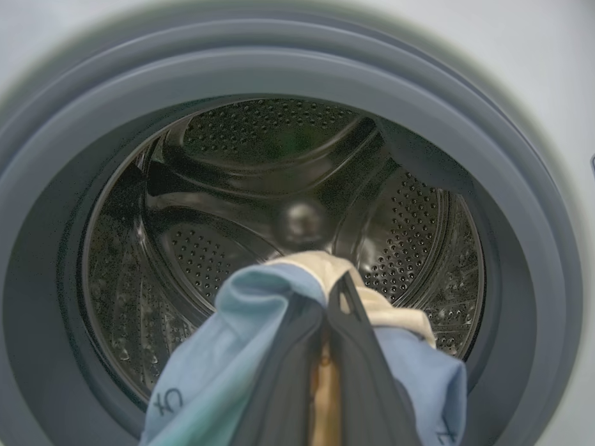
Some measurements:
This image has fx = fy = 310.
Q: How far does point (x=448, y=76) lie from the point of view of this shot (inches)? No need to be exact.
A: 4
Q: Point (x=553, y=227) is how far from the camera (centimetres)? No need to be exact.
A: 13
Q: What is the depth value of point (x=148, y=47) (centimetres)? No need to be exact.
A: 12
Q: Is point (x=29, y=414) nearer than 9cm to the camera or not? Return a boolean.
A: false
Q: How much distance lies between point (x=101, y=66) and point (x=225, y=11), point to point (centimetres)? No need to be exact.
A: 5
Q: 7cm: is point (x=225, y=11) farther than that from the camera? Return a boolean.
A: true
